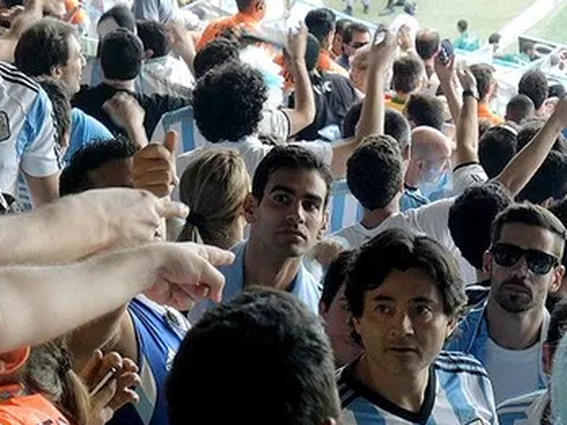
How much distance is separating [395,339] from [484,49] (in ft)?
40.9

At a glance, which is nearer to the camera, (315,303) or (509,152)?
(315,303)

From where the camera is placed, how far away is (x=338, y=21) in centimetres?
1320

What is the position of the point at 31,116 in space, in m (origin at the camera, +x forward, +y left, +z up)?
(5.33, 0.99, 0.38)

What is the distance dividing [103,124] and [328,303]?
10.2 ft

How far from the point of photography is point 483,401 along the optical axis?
3.58m

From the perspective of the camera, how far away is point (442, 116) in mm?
8577

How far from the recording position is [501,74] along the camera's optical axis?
14380 mm

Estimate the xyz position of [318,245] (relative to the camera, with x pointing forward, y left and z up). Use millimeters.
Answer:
(5078, -132, -123)

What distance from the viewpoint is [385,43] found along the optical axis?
267 inches

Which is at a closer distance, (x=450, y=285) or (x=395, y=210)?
(x=450, y=285)

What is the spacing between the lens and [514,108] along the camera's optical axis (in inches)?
386

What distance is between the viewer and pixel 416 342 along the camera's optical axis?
11.1 ft

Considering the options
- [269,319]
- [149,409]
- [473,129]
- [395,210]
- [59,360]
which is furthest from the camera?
[473,129]

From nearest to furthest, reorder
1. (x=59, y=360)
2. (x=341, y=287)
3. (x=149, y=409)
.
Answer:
(x=59, y=360) < (x=149, y=409) < (x=341, y=287)

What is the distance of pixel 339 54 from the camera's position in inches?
502

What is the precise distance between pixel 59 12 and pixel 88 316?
294 inches

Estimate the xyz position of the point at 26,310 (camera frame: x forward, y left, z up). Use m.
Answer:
(2.38, 0.45, -0.17)

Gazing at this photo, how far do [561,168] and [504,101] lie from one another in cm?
733

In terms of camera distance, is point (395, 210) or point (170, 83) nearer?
point (395, 210)

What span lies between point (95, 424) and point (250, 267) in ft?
5.13

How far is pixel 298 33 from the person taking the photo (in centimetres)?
744

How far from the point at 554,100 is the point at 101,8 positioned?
430 centimetres
